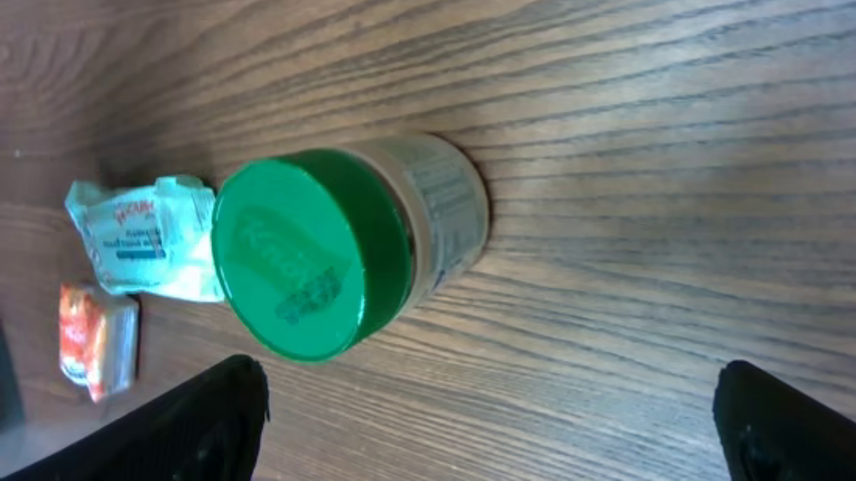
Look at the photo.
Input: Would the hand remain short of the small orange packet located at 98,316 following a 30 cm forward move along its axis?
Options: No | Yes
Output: No
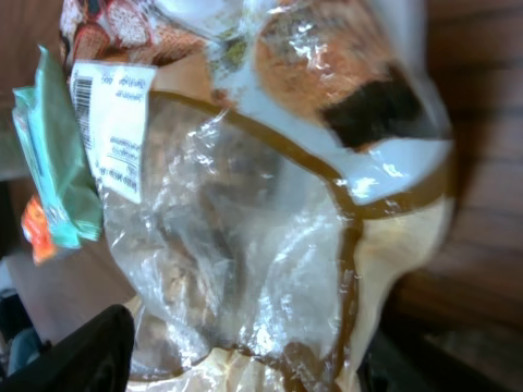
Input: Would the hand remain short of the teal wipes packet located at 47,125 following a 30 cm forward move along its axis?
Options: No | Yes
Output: No
